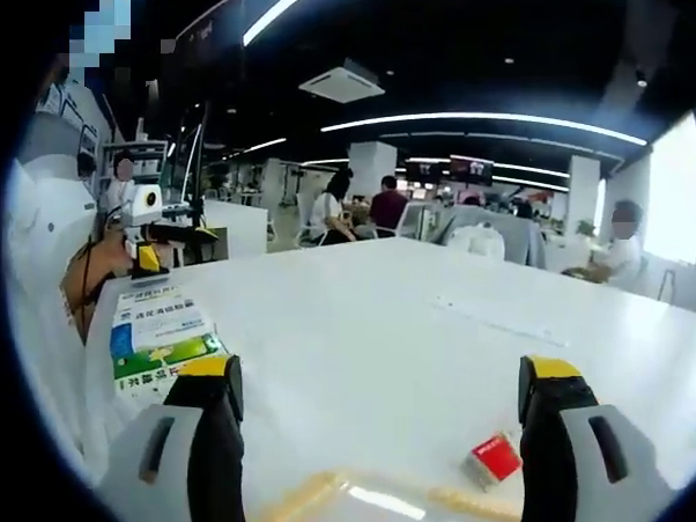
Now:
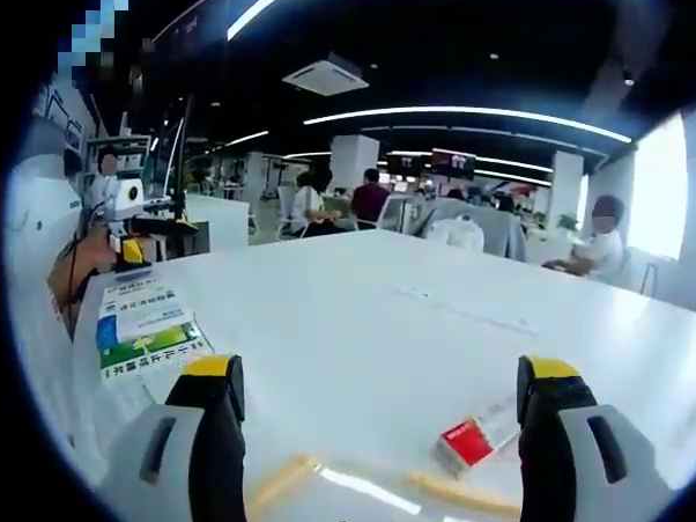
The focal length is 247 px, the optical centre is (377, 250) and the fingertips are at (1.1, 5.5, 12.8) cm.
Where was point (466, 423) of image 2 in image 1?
[496, 438]
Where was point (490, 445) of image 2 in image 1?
[519, 458]
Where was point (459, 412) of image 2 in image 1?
[485, 425]
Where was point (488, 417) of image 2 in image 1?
[516, 430]
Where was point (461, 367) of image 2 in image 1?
[488, 379]
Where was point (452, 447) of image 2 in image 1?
[482, 462]
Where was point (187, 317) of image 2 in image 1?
[208, 328]
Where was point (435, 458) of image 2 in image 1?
[464, 473]
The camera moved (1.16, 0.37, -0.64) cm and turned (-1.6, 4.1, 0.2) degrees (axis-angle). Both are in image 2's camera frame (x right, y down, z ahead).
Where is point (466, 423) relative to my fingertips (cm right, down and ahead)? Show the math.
Same point in image 1: (496, 438)
Lens distortion: too large to triangulate
Estimated depth ~ 15.9 cm
Right of the camera ~ 7.4 cm
Down from the camera ~ 14.5 cm
Offset = (right, down, depth) - fingertips = (7.4, 14.5, 15.9) - (1.1, 5.5, 12.8) = (6.3, 9.0, 3.1) cm
Between the fingers? no
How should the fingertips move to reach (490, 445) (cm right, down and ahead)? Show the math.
Same point in image 1: (519, 458)
Lens distortion: too large to triangulate
Estimated depth ~ 13.6 cm
Right of the camera ~ 9.1 cm
Down from the camera ~ 15.7 cm
Offset = (right, down, depth) - fingertips = (9.1, 15.7, 13.6) - (1.1, 5.5, 12.8) = (8.0, 10.2, 0.8) cm
Between the fingers? no
